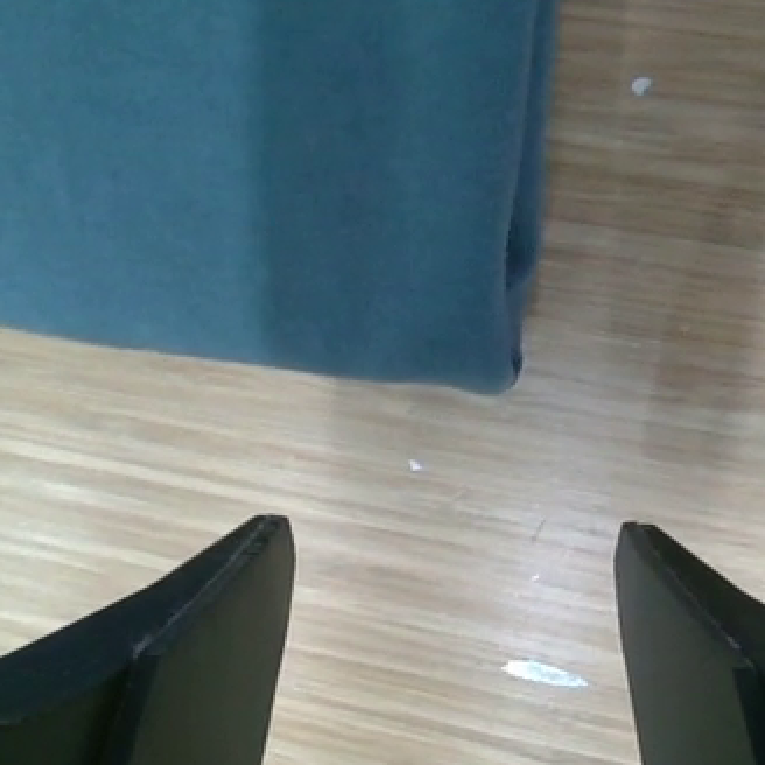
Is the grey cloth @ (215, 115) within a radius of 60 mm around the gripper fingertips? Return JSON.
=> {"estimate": false}
